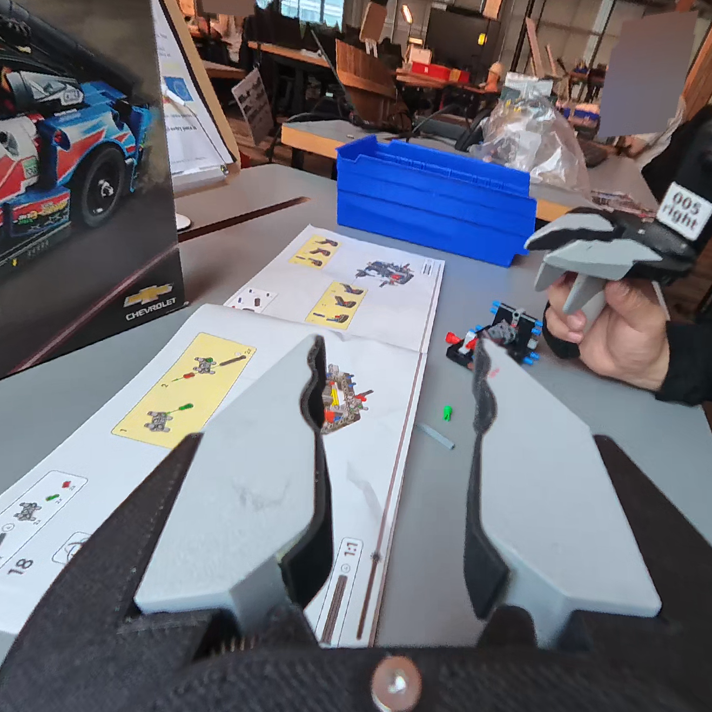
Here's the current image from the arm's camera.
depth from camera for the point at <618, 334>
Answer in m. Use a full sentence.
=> The point at <618, 334> appears at a camera distance of 0.352 m.
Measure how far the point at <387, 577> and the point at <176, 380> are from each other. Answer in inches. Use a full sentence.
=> The point at <387, 577> and the point at <176, 380> sit about 7.7 in from each other.
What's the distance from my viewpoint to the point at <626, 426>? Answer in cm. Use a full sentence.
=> The depth of the point at <626, 426> is 34.4 cm.
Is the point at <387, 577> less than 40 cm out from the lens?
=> yes
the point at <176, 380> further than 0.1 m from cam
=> yes
